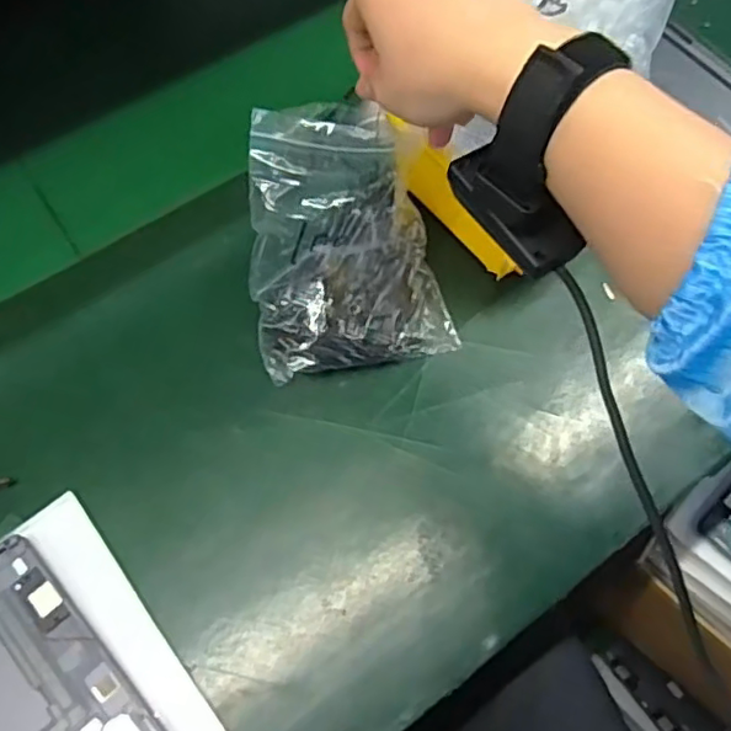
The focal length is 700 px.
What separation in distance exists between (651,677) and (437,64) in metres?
0.835

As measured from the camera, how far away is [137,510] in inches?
17.67

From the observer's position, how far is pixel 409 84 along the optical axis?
322 millimetres

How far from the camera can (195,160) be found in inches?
22.70

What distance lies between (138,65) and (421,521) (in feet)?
2.083

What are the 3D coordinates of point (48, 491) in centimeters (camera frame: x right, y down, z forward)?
(-20.3, 8.1, 44.7)

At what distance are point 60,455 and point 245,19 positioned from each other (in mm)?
590

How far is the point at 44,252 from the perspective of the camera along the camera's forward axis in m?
0.530

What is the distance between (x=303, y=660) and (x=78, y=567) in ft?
0.485

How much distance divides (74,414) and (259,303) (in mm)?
144

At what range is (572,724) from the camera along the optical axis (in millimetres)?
527

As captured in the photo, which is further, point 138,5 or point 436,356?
point 138,5

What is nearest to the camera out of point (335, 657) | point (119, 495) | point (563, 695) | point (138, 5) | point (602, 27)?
point (602, 27)

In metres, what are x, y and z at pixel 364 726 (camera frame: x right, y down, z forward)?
(0.000, 0.200, 0.386)

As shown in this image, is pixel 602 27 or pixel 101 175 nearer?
pixel 602 27

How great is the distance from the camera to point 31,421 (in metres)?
0.468

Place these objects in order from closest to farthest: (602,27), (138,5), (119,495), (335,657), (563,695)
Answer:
(602,27), (335,657), (119,495), (563,695), (138,5)

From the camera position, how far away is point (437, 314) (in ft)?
1.641

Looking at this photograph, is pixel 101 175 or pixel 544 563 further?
pixel 101 175

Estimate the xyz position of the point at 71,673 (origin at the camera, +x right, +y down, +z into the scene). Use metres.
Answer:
(-0.167, 0.176, 0.398)

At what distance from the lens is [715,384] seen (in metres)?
0.269

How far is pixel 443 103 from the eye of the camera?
31.4 cm

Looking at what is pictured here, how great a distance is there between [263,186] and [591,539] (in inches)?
11.97
